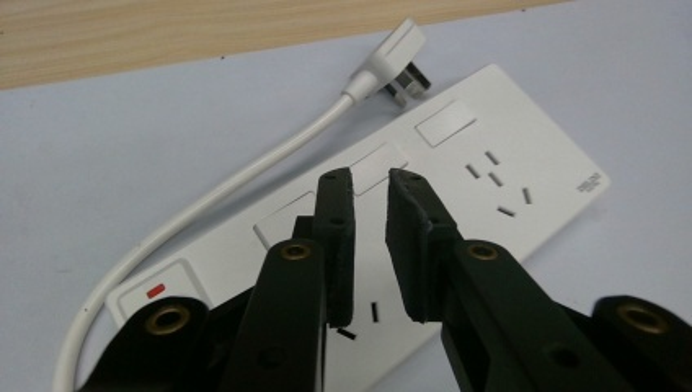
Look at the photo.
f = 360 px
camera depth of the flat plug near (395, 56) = 17 cm
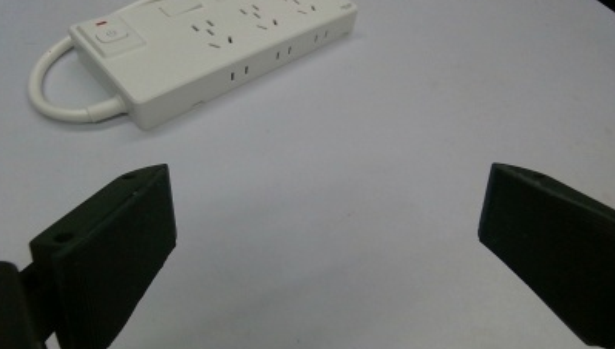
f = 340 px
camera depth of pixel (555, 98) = 32 cm
